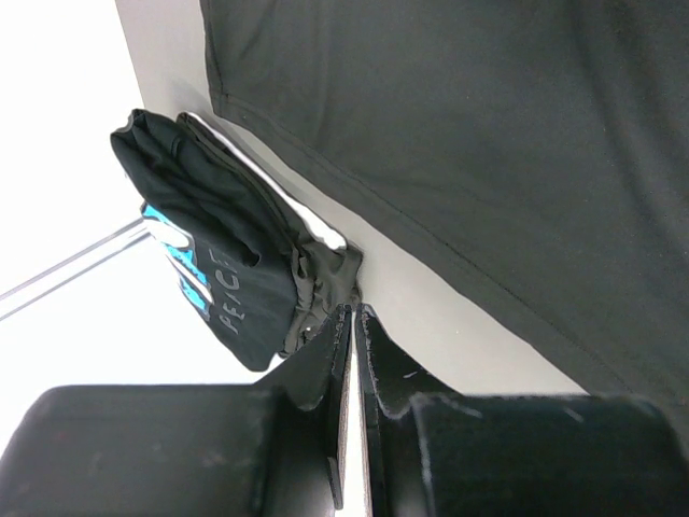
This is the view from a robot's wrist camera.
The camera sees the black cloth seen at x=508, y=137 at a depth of nineteen centimetres.
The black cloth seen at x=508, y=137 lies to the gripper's right.
